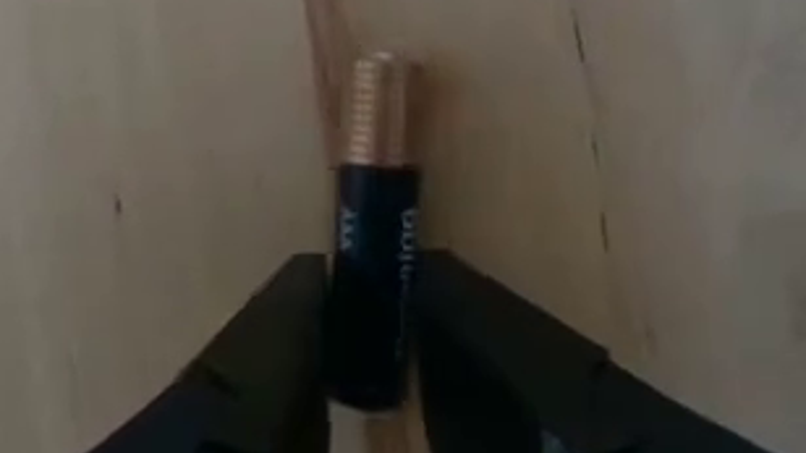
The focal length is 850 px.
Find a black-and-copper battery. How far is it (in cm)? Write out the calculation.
Pixel: (378, 181)
Opposite edges: (358, 406), (391, 57)
Apparent size = √((391 - 358)² + (406 - 57)²) = 351 px
True size ≈ 4.4 cm
Depth = focal length · true size / apparent size = 850 · 4.4 / 351 = 10.7 cm
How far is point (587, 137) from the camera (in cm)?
10.8
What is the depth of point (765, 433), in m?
0.106
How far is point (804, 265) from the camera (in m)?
0.104
